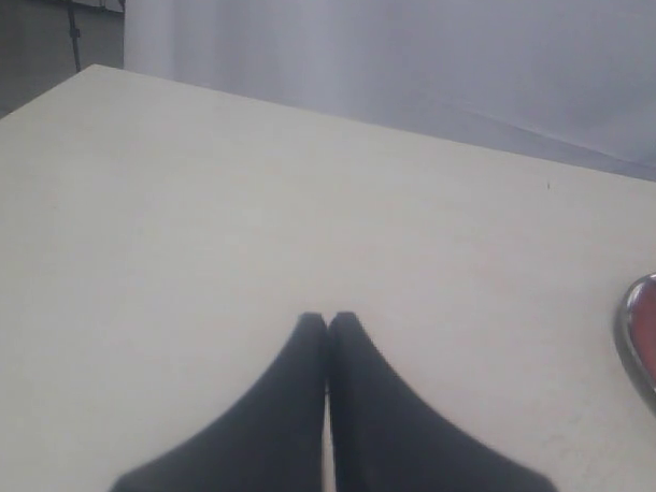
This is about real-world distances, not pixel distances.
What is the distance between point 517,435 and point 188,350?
20.6cm

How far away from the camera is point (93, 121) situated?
1.813 feet

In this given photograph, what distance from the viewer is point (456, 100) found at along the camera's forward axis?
0.970 m

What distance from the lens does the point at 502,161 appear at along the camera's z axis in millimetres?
644

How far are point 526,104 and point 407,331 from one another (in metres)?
0.737

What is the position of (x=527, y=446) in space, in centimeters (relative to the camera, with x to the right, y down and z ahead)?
(11.7, 11.7, 31.8)

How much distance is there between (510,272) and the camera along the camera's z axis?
45.9 cm

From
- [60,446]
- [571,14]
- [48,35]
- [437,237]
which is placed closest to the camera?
[60,446]

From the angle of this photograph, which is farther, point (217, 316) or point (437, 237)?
point (437, 237)

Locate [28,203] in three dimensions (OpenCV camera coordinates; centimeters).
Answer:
(-24.0, -3.4, 43.0)

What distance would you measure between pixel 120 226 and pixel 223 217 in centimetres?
8.1

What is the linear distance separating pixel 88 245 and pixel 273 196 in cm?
16.5

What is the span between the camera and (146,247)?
16.11 inches

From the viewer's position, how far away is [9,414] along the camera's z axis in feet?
0.949

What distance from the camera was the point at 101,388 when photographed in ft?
1.012

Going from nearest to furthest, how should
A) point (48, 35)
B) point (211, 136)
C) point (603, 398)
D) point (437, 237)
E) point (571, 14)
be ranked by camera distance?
1. point (603, 398)
2. point (437, 237)
3. point (211, 136)
4. point (571, 14)
5. point (48, 35)

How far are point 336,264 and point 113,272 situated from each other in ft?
0.546

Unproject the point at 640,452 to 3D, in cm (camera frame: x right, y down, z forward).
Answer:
(18.7, 12.4, 32.5)

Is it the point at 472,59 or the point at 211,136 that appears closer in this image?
the point at 211,136

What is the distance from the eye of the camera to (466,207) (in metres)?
0.537

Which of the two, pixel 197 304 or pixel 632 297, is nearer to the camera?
pixel 197 304

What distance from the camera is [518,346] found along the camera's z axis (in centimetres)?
38.5

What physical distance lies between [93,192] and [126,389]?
8.31 inches
